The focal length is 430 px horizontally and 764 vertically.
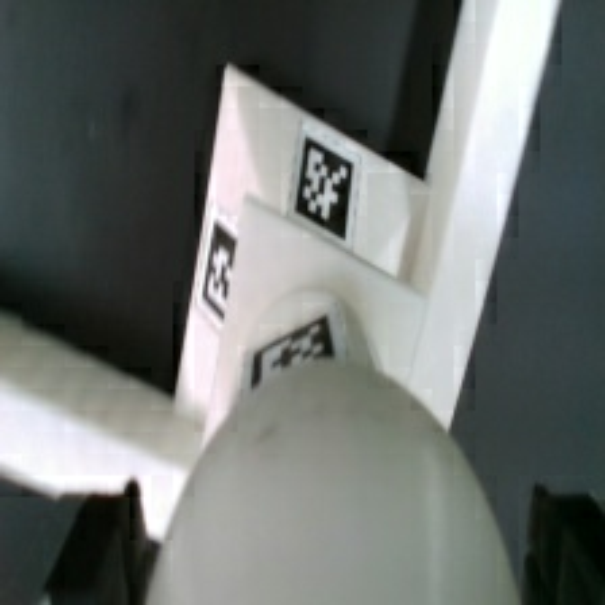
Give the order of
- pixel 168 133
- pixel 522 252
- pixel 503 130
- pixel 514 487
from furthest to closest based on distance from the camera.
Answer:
1. pixel 514 487
2. pixel 522 252
3. pixel 168 133
4. pixel 503 130

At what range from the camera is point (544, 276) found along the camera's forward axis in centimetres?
19.9

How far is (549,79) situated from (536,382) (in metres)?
0.080

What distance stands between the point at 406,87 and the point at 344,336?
0.102 meters

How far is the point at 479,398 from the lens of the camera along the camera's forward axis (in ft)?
0.680

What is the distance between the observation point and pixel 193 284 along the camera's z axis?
18.6 cm

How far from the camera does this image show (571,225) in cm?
19.6

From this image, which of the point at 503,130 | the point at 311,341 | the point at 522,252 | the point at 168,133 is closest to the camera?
the point at 311,341

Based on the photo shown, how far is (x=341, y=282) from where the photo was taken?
124 millimetres

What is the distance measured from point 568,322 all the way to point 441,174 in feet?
0.281

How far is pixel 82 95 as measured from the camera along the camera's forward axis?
6.66 inches

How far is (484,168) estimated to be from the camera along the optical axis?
156 millimetres

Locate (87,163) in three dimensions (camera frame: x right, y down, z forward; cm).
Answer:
(-8.9, -3.1, 17.4)

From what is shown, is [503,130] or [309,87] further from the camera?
[309,87]

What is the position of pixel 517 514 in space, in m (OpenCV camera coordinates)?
(0.108, 0.063, 0.220)

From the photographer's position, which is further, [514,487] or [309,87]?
[514,487]

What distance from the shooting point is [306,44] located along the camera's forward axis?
0.173m

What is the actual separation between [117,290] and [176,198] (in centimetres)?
3.5

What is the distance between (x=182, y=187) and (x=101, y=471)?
0.231 feet

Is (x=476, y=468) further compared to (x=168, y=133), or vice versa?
(x=476, y=468)

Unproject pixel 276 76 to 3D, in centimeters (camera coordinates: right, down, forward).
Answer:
(-1.2, -5.1, 17.5)

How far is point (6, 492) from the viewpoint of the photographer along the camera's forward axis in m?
0.195

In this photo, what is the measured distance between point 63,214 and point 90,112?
0.088ft
